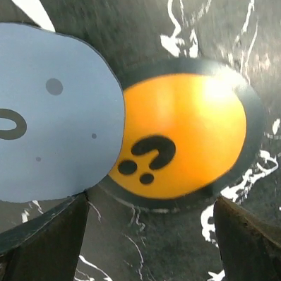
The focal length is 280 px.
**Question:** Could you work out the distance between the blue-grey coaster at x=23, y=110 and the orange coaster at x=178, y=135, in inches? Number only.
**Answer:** 2.8

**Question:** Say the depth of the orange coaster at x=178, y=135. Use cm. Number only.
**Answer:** 13.6

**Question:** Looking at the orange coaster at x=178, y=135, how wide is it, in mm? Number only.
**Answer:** 69

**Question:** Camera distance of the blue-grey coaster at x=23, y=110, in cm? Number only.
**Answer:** 11.9

